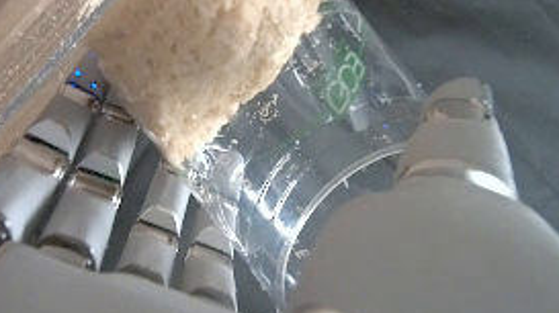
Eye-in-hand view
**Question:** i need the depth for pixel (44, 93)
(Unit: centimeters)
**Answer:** Approx. 31 cm

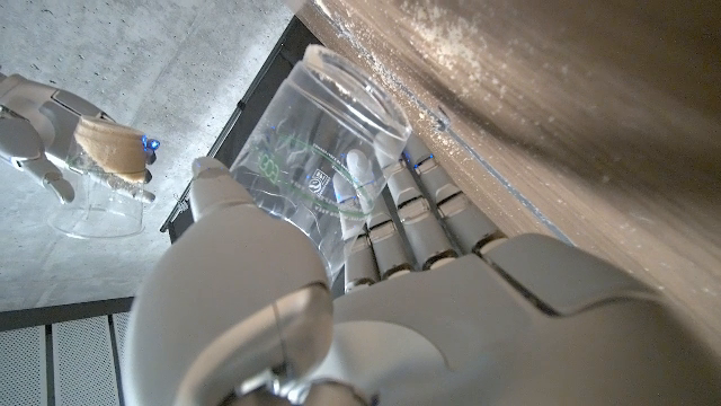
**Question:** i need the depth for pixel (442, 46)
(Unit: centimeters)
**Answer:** Approx. 13 cm

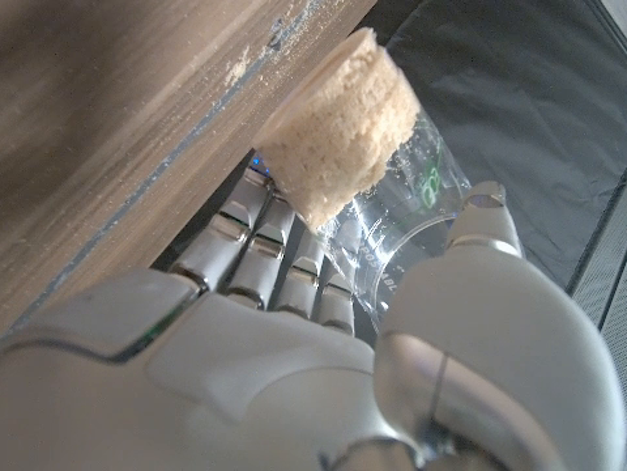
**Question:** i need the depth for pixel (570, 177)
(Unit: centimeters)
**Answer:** Approx. 76 cm

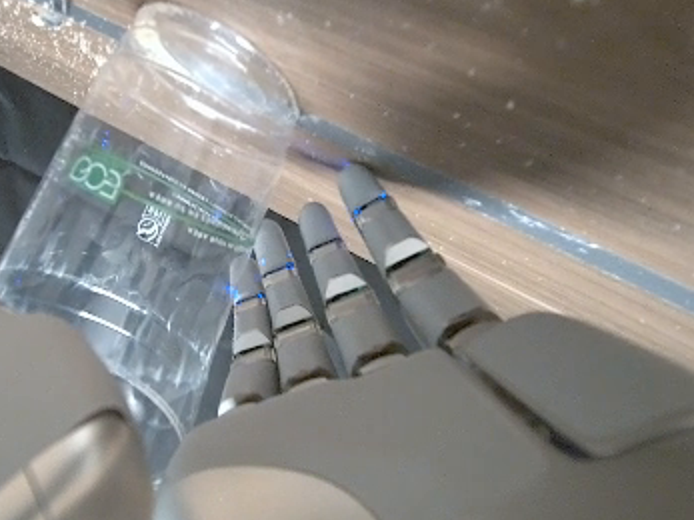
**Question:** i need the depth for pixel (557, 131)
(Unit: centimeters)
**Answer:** Approx. 10 cm

